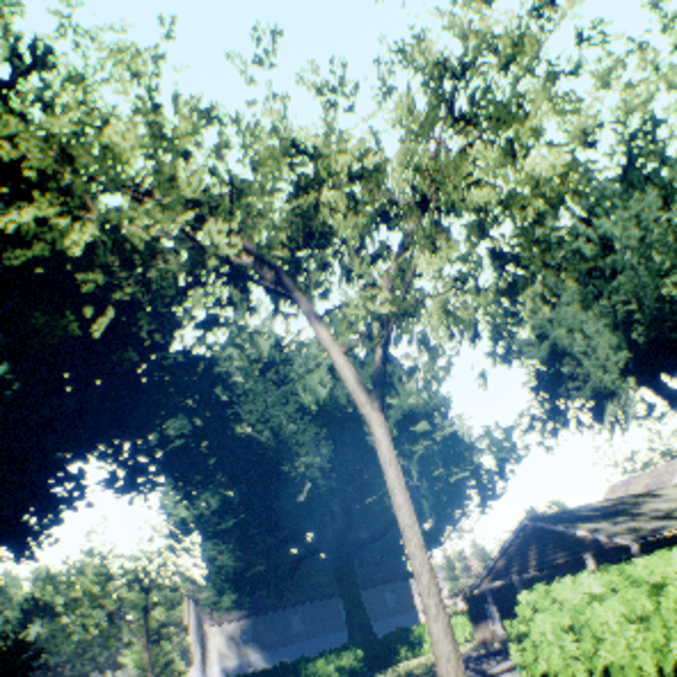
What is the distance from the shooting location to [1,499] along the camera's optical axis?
88.1 ft

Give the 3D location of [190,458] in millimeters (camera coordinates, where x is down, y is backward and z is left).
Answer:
(7147, -42475, 8370)

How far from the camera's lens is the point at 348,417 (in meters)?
52.1

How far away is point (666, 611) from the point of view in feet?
49.8

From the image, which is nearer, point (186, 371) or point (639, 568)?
point (639, 568)

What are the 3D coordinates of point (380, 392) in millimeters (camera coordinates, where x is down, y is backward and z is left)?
(1673, -21401, -1297)

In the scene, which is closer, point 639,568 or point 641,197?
point 639,568

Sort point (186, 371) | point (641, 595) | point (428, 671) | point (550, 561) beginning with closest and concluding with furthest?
point (641, 595) < point (550, 561) < point (428, 671) < point (186, 371)

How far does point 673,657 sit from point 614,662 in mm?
1404

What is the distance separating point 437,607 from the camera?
1845cm

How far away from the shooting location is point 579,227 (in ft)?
127

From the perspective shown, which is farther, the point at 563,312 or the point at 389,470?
the point at 563,312

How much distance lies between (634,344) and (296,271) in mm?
22384

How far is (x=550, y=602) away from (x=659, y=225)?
28.0 m

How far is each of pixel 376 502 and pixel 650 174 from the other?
102 feet

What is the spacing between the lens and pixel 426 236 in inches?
783

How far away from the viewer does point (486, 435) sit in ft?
187

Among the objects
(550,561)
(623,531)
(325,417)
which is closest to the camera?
(623,531)

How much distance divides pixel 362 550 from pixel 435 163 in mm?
42921

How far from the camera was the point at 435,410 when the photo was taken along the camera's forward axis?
55313mm

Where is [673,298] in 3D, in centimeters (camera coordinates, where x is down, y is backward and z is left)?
(-154, -3054, -1410)

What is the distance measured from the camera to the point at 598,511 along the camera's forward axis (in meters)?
30.0

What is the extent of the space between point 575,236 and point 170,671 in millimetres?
61597
